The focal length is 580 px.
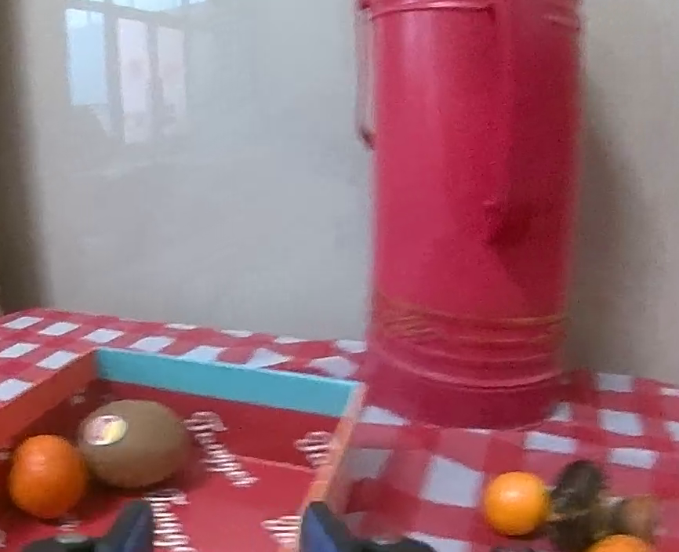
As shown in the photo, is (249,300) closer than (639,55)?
No

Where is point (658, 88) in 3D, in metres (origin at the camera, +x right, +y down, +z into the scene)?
(0.272, -0.165, 0.423)

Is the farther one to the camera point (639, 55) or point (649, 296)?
point (649, 296)

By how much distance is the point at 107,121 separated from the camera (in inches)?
22.43

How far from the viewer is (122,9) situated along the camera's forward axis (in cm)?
53.5

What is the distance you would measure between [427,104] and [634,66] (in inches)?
9.12

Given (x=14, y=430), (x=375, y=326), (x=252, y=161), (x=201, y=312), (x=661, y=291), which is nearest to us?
(x=14, y=430)

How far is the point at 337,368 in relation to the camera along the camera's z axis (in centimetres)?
45.0

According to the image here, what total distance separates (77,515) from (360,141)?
14.86 inches

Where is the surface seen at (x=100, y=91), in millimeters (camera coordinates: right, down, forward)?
(-241, -204, 563)

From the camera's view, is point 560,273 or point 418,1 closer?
point 418,1

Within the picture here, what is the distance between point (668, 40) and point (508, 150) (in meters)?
0.27

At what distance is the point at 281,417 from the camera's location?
313 millimetres

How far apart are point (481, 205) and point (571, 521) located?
17.8 centimetres

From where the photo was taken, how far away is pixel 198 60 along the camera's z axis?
1.732 ft

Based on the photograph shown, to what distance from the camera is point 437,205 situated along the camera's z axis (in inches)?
13.58

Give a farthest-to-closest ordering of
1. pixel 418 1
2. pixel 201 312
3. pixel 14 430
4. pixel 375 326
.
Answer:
pixel 201 312 → pixel 375 326 → pixel 418 1 → pixel 14 430

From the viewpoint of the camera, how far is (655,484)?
0.30 meters

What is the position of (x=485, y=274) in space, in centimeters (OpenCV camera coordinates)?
(8.8, -0.3, 34.3)

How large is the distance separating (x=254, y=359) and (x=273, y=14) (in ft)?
1.02

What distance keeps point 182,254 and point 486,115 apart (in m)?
0.36

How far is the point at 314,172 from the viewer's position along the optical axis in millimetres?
525

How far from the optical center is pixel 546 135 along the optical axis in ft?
1.06
